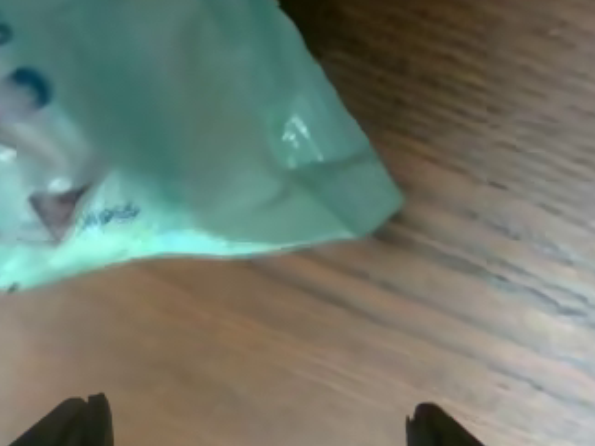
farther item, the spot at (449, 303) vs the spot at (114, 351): spot at (114, 351)
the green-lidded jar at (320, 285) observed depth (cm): Can't see any green-lidded jar
